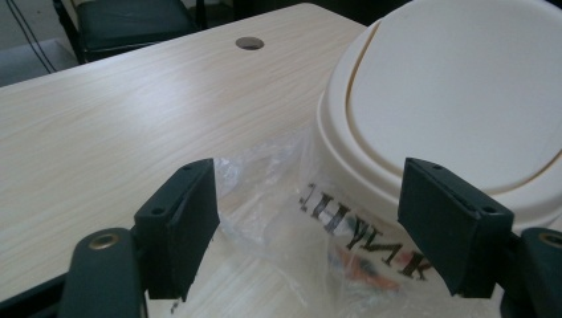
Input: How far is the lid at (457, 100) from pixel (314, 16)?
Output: 53.3 cm
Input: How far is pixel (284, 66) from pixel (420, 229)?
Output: 40.5 cm
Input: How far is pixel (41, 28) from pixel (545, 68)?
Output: 168.6 cm
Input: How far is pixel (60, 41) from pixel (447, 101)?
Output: 168.7 cm
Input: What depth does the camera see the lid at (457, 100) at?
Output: 14.9 cm
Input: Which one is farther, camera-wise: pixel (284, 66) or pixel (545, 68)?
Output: pixel (284, 66)
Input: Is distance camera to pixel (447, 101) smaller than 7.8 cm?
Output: no
